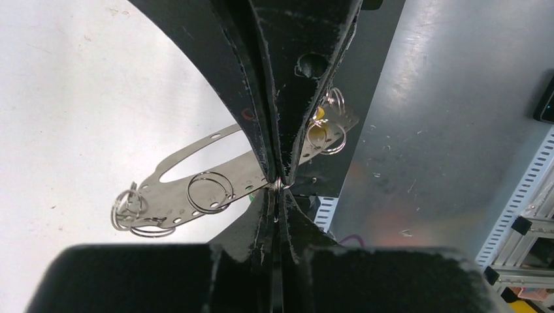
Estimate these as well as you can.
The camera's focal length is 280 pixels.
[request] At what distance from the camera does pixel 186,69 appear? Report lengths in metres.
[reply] 0.339 metres.
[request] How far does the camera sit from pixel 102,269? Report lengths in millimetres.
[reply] 32 millimetres.
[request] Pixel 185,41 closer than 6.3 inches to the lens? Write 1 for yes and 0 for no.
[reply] 1
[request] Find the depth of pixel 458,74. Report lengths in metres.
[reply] 0.403 metres.
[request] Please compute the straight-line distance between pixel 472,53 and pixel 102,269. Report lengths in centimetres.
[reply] 49.0 centimetres.
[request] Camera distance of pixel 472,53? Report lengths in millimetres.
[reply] 394 millimetres.
